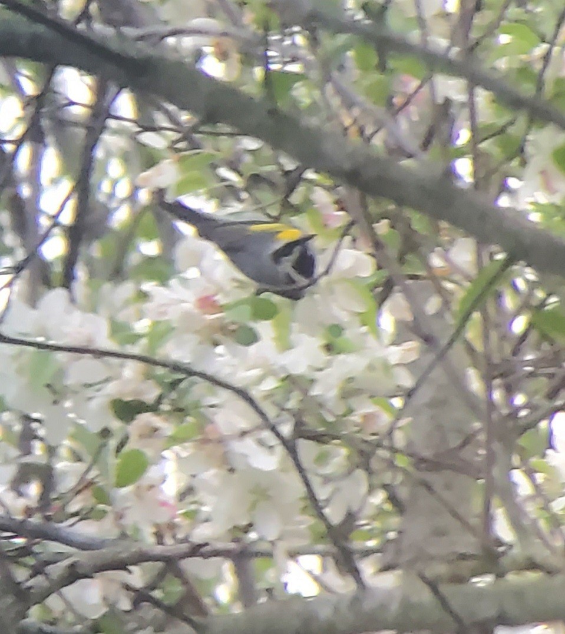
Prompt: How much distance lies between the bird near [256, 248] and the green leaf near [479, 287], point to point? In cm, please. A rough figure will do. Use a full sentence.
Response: As the crow flies, the bird near [256, 248] to the green leaf near [479, 287] is 21 centimeters.

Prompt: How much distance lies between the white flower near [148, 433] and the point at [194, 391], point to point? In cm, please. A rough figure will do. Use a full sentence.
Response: As the crow flies, the white flower near [148, 433] to the point at [194, 391] is 5 centimeters.

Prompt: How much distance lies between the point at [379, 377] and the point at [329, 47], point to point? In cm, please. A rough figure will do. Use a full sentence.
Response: As the crow flies, the point at [379, 377] to the point at [329, 47] is 23 centimeters.

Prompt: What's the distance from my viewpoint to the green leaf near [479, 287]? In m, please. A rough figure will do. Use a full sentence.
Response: In camera coordinates, the green leaf near [479, 287] has a depth of 0.68 meters.

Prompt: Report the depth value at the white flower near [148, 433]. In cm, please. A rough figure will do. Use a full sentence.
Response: The range from the camera to the white flower near [148, 433] is 78 centimeters.

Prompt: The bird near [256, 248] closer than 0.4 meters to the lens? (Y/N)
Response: N

